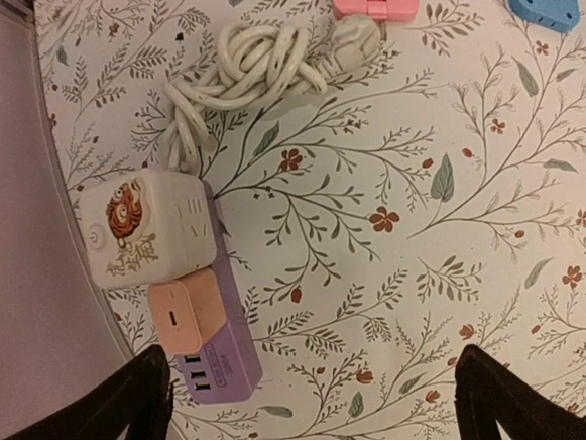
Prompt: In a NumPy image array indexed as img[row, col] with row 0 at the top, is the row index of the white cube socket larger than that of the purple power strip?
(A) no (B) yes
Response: (A) no

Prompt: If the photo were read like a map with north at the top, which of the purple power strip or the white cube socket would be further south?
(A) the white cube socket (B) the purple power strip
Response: (B) the purple power strip

